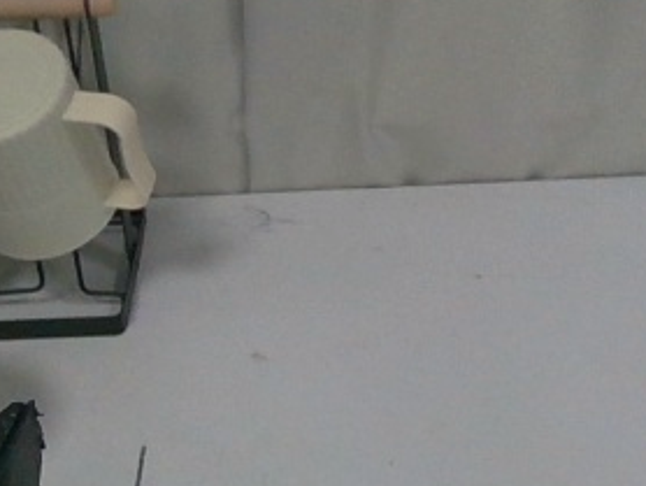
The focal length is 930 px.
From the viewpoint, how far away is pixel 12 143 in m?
0.417

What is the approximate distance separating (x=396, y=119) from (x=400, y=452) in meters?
0.251

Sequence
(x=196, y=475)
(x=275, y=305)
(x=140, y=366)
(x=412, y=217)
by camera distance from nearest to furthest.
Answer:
(x=196, y=475), (x=140, y=366), (x=275, y=305), (x=412, y=217)

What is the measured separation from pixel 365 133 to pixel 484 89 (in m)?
0.084

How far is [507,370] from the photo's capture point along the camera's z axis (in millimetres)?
502

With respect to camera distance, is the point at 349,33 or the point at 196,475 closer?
the point at 196,475

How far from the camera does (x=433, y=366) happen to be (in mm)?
504

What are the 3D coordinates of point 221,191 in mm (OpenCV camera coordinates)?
(-72, -37, 657)

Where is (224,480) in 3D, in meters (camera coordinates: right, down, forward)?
(-0.046, 0.111, 0.438)

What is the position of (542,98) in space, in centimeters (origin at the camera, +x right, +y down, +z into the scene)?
(14.7, -9.7, 61.7)

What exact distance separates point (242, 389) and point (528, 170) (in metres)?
0.287

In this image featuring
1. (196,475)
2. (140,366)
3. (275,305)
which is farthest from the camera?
(275,305)

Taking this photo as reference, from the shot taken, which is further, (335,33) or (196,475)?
(335,33)

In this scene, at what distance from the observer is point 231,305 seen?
21.69 inches

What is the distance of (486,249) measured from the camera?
0.598 m

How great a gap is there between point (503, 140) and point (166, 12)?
0.247 meters

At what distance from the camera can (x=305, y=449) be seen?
453mm

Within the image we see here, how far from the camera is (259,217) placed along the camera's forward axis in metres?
0.635

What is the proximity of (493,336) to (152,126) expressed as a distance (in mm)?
260

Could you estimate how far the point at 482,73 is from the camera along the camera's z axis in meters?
0.599

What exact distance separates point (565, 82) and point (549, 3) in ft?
0.205

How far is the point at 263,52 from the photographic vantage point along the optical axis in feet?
1.886

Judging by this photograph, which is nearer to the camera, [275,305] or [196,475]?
[196,475]
